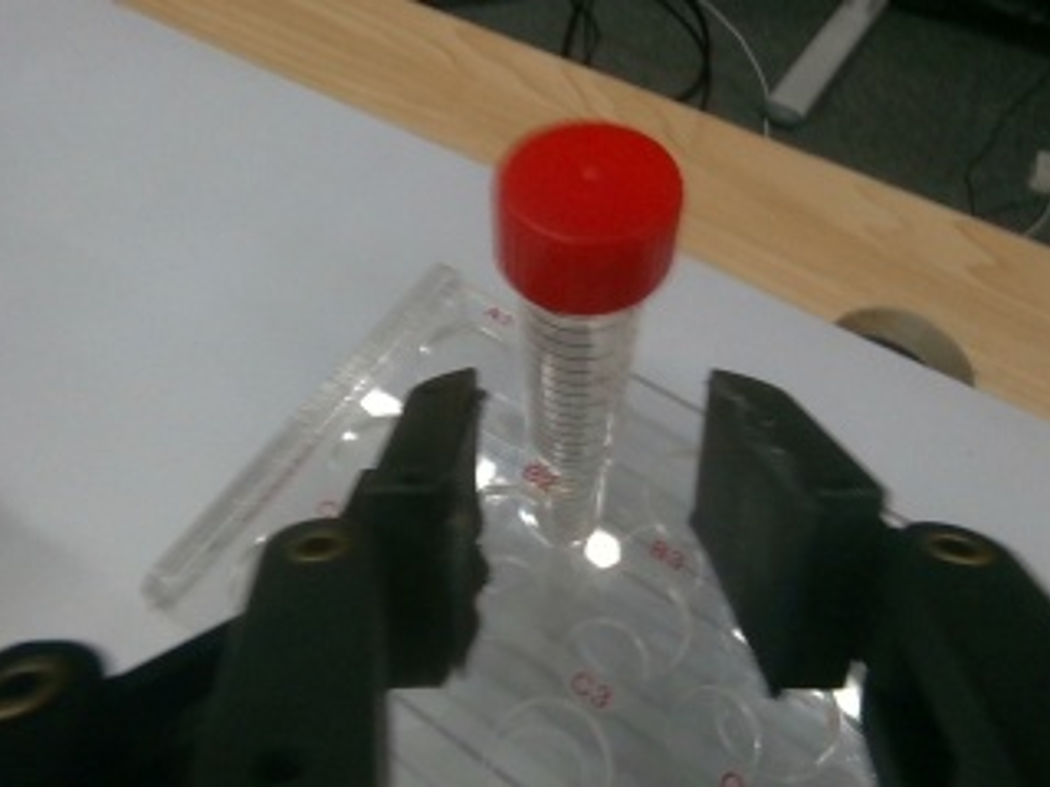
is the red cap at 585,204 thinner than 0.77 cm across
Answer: no
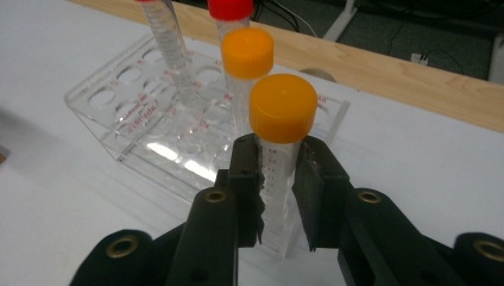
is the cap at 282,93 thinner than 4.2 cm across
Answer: yes
